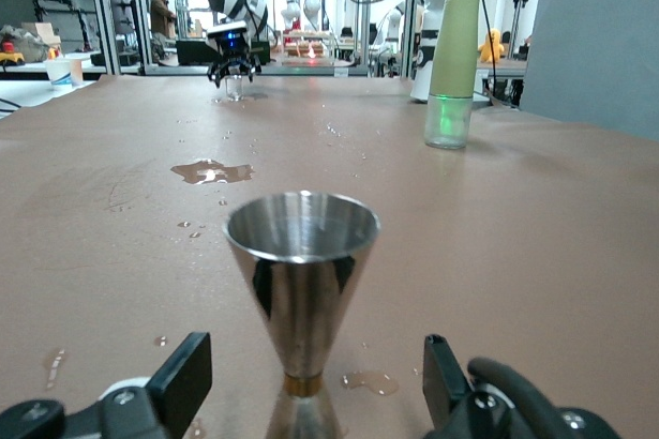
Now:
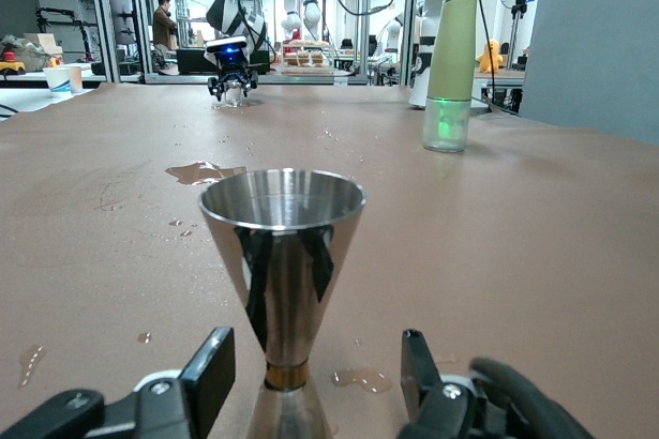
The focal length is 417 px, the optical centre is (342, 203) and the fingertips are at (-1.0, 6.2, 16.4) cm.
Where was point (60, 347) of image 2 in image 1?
[80, 350]
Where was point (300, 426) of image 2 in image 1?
[316, 431]
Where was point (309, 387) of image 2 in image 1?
[323, 394]
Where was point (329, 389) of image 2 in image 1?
[339, 391]
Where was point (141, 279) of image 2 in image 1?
[154, 282]
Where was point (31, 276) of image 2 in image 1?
[47, 279]
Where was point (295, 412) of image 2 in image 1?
[311, 418]
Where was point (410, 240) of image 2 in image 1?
[414, 240]
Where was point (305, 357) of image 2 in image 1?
[321, 368]
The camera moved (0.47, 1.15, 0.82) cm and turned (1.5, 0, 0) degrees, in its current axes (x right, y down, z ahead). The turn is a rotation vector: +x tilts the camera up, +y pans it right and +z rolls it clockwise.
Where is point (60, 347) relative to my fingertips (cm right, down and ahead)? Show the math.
Same point in image 1: (80, 350)
Lens distortion: small, but there's too little parallax to triangulate reliably
Depth by eye ≈ 22.4 cm
Right of the camera ≈ -15.4 cm
Down from the camera ≈ 7.8 cm
From the fingertips = (right, down, depth) − fingertips = (-15.4, 7.8, 22.4) − (-1.0, 6.2, 16.4) = (-14.4, 1.6, 6.0) cm
Is that point where the fingertips would close? no
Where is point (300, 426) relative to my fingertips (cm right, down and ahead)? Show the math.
Same point in image 1: (316, 431)
Lens distortion: small
Corrected for the turn = (316, 431) rotated by (-1.5, 0, 0) degrees = (316, 445)
Disparity in y = 445 − 426 = 19 px
Pixels from centre = 445 − 203 = 242 px
Depth = (focal length × move down − pixels from centre × move ahead) ÷ disparity = (417 × 1.15 − 242 × 0.82) ÷ 19 = (479.55 − 198.44) ÷ 19 = 281.11 ÷ 19 = 14.8 cm
Right of the camera = (x − centre x) × depth ÷ focal length = (300 − 342) × 14.8 ÷ 417 = -1.5 cm
Down from the camera = (y − centre y) × depth ÷ focal length = (426 − 203) × 14.8 ÷ 417 = 7.9 cm
From the fingertips = (right, down, depth) − fingertips = (-1.5, 7.9, 14.8) − (-1.0, 6.2, 16.4) = (-0.5, 1.7, -1.6) cm
Is that point where the fingertips would close? maybe
